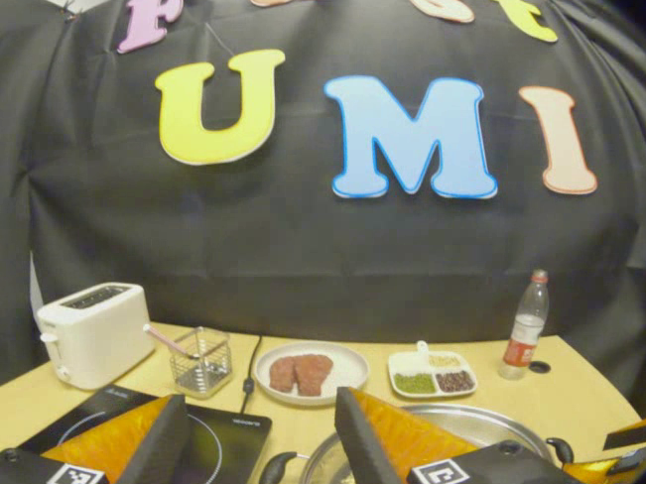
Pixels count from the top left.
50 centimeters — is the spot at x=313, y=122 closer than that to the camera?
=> no
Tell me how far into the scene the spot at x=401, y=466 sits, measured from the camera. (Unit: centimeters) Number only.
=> 7.6
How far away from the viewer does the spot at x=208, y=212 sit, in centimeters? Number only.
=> 70.7
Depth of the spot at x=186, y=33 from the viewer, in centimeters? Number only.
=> 67.8
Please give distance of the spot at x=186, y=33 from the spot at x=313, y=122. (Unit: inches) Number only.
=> 20.8
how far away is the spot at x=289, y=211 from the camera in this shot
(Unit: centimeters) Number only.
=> 69.6
